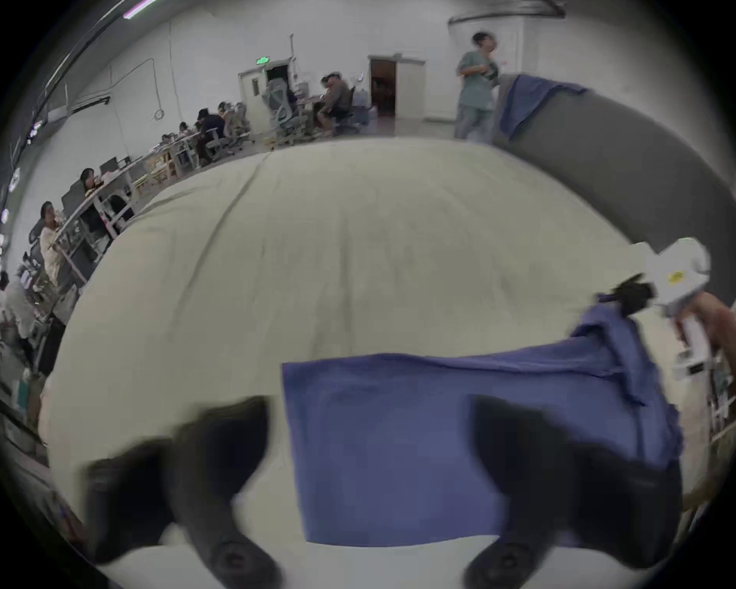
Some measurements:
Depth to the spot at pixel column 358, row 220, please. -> Approx. 38.2 centimeters.
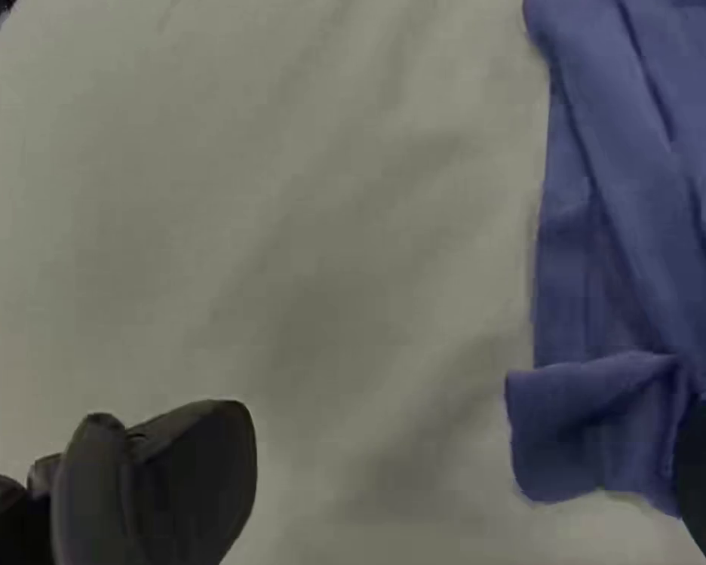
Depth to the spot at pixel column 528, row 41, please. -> Approx. 16.9 centimeters.
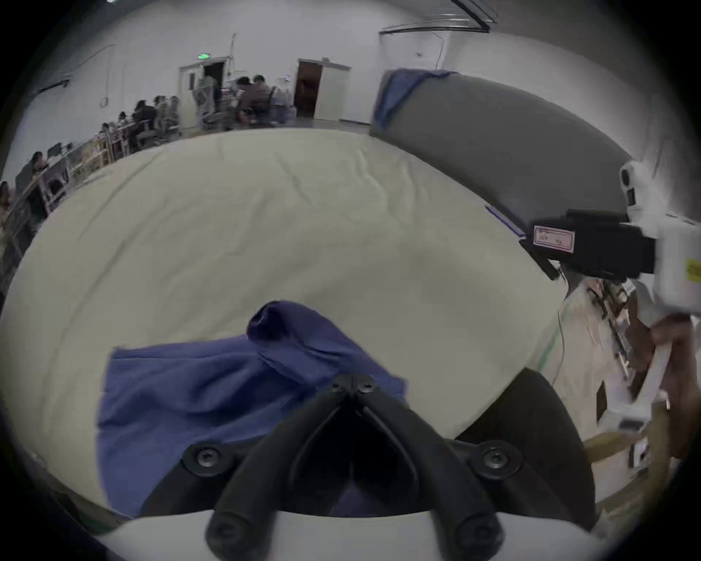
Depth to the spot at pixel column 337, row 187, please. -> Approx. 43.7 centimeters.
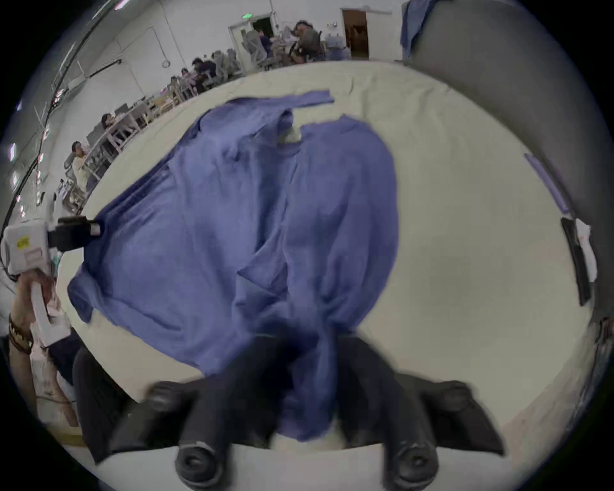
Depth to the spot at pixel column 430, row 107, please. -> Approx. 24.5 centimeters.
